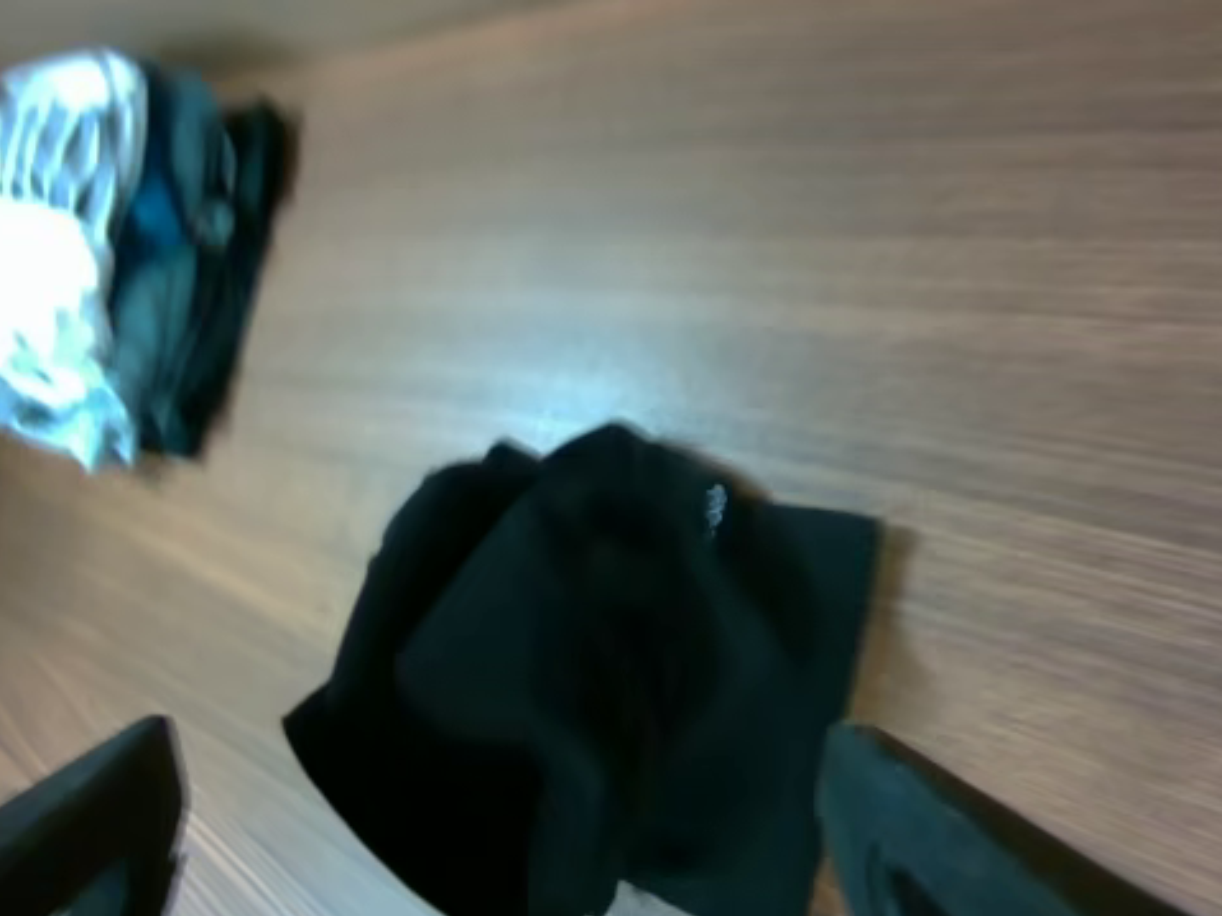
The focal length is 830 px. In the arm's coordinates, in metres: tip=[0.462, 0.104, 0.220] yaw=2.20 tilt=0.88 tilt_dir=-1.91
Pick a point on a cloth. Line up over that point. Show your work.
Cloth: at (542, 685)
Going straight down, the gripper lands at: (905, 706)
Gap right in the image ≈ -0.096 m
Gap up in the image ≈ 0.006 m
Image right, in the arm's axes = (cos(yaw), sin(yaw)) = (cos(2.20), sin(2.20)) = (-0.589, 0.808)
Image up, in the arm's axes = (-sin(yaw), cos(yaw)) = (-0.808, -0.589)
Move = gap right × image right + gap up × image up = -0.096 × (-0.589, 0.808) + 0.006 × (-0.808, -0.589) = (0.052, -0.081) m
New position = tip + move = (0.462, 0.104) + (0.052, -0.081) = (0.514, 0.023) m
Length of the move = √(0.052² + (-0.081)²) = 0.096 m
Lined up before the move (within 0.02 m)? 0.096 ≥ 0.02, so no
